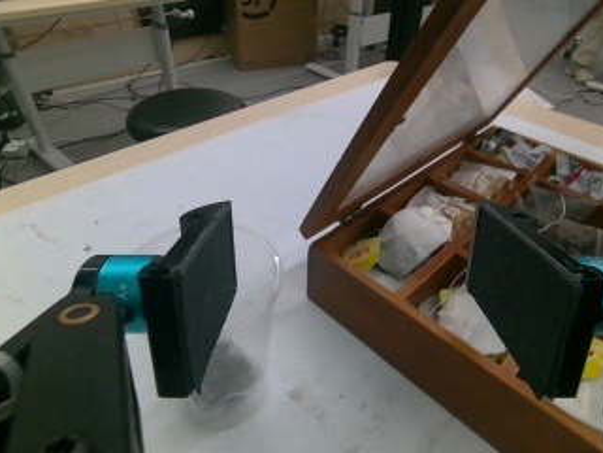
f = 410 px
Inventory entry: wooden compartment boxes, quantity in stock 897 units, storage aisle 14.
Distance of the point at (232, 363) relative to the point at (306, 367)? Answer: Roughly 3.3 in in a straight line.
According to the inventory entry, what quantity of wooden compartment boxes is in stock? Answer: 897 units
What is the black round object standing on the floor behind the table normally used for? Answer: Sitting on
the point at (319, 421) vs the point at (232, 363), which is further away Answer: The point at (319, 421).
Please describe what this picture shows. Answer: A gripper with two black fingers is positioned over a white table, near a clear plastic cup and an open wooden box with compartments holding tea bags.
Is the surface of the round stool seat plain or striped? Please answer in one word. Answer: Plain
